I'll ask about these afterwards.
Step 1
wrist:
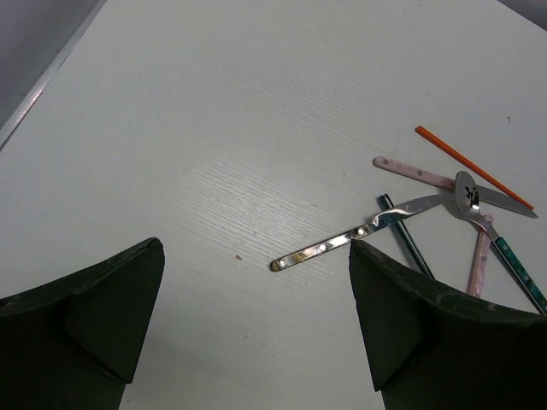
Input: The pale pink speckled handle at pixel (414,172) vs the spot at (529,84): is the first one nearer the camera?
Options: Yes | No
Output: Yes
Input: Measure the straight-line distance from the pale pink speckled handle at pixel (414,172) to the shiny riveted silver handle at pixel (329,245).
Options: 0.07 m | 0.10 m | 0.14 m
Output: 0.14 m
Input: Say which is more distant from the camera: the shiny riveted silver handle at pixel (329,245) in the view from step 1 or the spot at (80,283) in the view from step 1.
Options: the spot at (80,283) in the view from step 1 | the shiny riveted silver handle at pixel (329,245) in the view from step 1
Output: the shiny riveted silver handle at pixel (329,245) in the view from step 1
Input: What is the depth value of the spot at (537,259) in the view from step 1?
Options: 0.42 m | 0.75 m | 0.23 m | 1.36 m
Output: 0.42 m
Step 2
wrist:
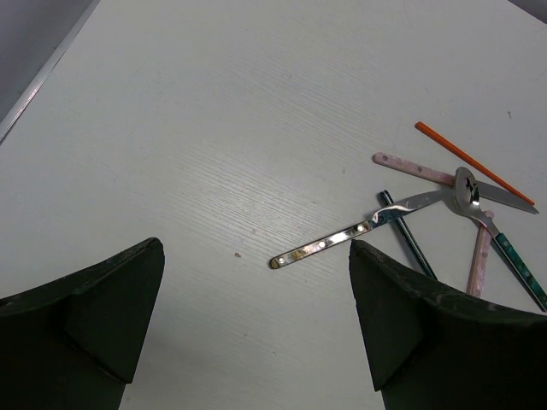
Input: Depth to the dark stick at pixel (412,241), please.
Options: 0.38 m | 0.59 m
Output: 0.38 m
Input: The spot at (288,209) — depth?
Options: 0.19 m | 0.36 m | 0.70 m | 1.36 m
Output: 0.36 m
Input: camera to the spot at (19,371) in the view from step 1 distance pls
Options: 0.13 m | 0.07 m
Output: 0.07 m
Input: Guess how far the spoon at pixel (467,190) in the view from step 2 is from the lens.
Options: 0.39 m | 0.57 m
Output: 0.39 m
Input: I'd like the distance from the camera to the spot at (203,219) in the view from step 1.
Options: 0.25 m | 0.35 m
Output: 0.35 m
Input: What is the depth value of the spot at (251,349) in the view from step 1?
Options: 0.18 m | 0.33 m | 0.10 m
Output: 0.33 m
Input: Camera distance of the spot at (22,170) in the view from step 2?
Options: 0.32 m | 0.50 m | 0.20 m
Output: 0.32 m
